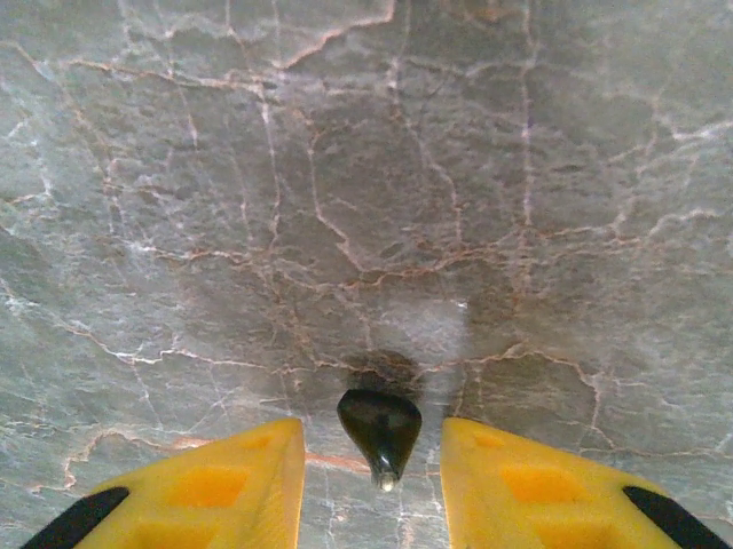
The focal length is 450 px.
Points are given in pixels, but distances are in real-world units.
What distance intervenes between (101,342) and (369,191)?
7.2 cm

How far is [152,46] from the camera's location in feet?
0.20

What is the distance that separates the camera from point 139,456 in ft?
0.40

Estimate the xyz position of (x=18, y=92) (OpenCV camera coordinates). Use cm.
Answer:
(-5.4, -2.8, 6.9)

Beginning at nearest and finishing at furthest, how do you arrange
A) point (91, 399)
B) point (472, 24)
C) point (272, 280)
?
1. point (472, 24)
2. point (272, 280)
3. point (91, 399)

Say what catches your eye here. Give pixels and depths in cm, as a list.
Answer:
- tabletop [367, 170]: 6.6 cm
- small dark earbud [380, 432]: 8.5 cm

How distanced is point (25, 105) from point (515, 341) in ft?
0.29

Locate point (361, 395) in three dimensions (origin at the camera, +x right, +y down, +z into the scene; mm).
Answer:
(-2, 25, 90)

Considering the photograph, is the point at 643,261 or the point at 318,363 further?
the point at 318,363

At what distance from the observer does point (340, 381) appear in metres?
0.09

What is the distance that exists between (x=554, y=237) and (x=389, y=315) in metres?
0.03

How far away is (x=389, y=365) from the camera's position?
0.283 ft

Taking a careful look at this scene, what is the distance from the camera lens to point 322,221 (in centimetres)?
7.2

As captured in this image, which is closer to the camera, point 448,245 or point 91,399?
point 448,245

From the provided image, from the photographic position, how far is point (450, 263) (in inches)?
2.83

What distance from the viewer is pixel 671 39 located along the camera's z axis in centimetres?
5.1

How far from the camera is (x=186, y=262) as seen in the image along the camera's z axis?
0.08m

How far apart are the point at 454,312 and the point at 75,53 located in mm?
70
